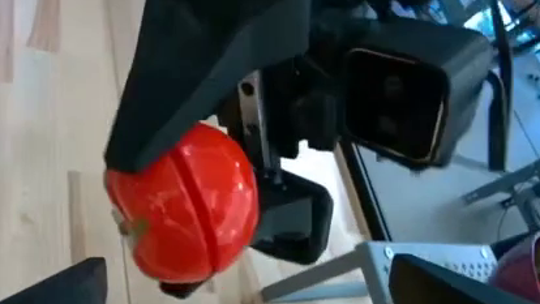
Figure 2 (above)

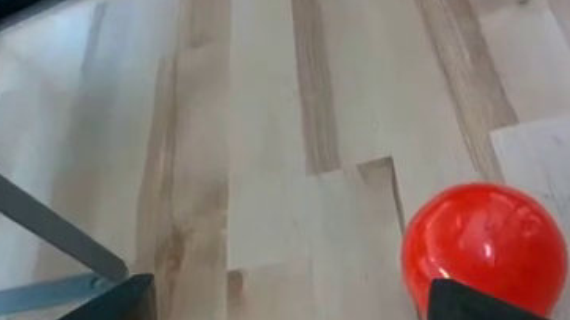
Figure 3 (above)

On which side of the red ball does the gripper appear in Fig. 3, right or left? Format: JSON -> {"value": "left"}
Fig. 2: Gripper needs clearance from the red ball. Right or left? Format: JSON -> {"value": "right"}
